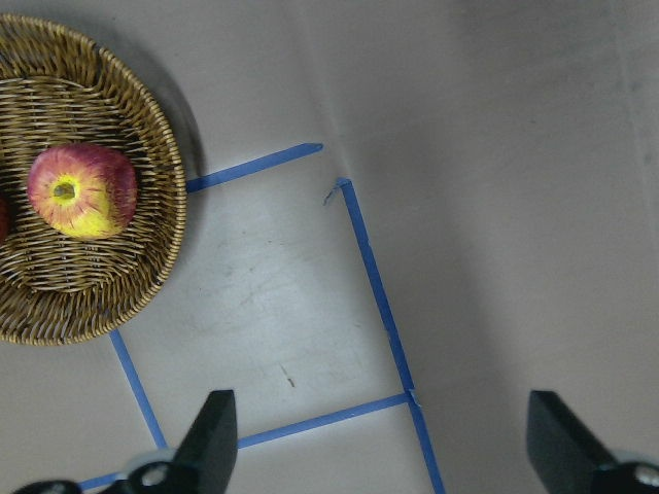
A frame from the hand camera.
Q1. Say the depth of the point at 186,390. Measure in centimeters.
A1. about 42.7 centimeters

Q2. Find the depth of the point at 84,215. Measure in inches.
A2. about 13.0 inches

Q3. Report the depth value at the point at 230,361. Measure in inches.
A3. about 16.6 inches

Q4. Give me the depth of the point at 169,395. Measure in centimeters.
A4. about 42.8 centimeters

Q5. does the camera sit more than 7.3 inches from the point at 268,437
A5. yep

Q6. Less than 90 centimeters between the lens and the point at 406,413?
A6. yep

